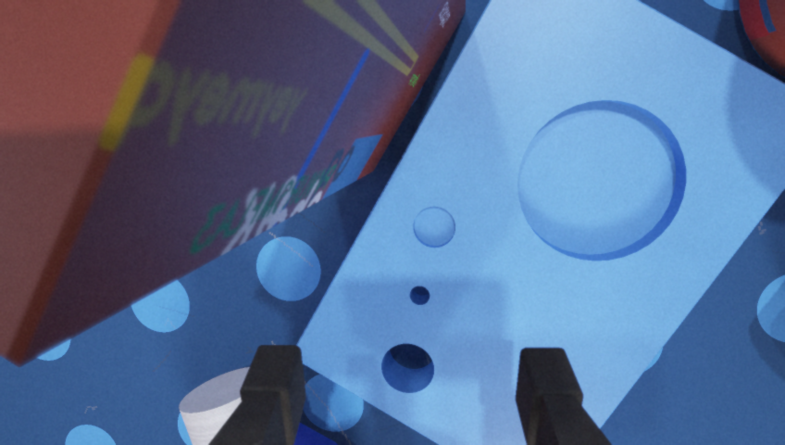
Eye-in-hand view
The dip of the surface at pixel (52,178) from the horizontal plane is 0°.
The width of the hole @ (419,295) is 0.7 cm.
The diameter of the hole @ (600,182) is 5.0 cm.
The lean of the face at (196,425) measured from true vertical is 74°.
